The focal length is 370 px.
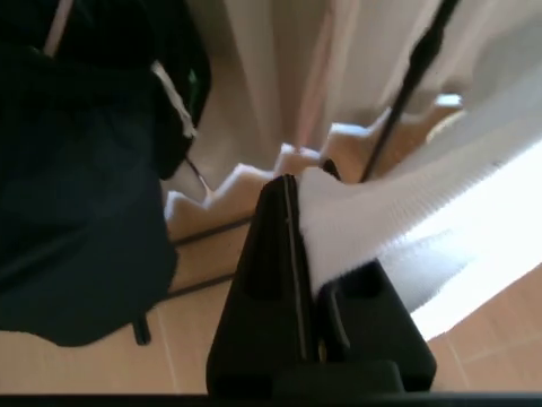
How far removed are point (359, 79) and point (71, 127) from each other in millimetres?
916

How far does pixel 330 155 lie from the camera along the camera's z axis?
1.344 m

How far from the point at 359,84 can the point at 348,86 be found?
1.35 inches

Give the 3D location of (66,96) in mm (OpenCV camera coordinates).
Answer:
(-157, -82, 280)

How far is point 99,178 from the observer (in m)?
0.320

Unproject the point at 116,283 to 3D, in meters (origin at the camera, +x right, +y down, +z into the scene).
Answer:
(-0.186, 0.096, 0.442)

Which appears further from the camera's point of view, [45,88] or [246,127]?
[246,127]

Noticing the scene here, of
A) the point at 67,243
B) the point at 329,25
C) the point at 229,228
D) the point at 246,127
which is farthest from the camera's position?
the point at 229,228

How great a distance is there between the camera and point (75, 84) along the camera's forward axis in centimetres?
28.0

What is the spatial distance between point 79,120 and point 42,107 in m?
0.028

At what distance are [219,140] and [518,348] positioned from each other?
1082 millimetres

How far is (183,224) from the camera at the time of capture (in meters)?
1.291

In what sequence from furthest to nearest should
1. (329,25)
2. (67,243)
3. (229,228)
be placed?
(229,228) → (329,25) → (67,243)

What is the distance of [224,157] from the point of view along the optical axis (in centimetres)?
116.0

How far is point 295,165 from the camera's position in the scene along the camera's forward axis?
1313 millimetres

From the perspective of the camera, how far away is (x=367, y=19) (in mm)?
832

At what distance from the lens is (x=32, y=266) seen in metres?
0.305

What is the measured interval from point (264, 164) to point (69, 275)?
93.9 centimetres

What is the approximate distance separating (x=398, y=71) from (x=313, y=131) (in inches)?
11.82

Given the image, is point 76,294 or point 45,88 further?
point 76,294

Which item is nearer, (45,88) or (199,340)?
(45,88)

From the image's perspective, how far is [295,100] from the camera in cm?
102.3

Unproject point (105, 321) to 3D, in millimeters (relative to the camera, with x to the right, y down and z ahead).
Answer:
(-226, 161, 499)
